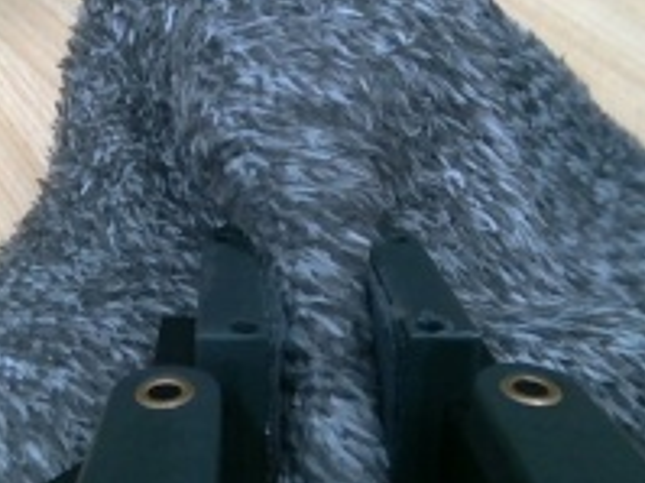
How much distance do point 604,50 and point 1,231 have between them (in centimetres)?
16.2

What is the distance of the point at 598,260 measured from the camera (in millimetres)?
129

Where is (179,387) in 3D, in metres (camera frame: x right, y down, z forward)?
(-0.014, 0.014, 0.069)

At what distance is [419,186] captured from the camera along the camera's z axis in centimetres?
11.0

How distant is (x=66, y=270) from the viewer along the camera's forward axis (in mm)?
102

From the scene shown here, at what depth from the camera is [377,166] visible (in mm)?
103

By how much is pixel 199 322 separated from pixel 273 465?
0.063 feet

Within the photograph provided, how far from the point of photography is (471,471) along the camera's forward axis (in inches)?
2.87

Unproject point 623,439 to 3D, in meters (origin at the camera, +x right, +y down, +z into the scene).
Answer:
(0.026, 0.017, 0.065)

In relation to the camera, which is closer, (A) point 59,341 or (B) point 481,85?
(A) point 59,341

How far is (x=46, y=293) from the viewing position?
0.322 feet

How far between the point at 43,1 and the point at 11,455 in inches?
5.63

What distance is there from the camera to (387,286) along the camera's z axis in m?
0.085

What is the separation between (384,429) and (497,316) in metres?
0.029

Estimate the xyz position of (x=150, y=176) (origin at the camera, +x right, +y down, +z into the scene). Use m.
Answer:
(-0.027, -0.010, 0.107)

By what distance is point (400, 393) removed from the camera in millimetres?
78

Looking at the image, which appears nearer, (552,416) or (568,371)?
(552,416)

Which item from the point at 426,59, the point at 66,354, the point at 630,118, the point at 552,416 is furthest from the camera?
the point at 630,118

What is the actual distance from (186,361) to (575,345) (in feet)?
0.171

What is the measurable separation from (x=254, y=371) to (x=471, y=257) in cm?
4.6

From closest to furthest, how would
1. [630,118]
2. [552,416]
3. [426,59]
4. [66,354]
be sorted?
[552,416] → [66,354] → [426,59] → [630,118]

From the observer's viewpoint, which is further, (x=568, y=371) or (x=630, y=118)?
(x=630, y=118)

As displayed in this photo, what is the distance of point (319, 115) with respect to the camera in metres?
0.102
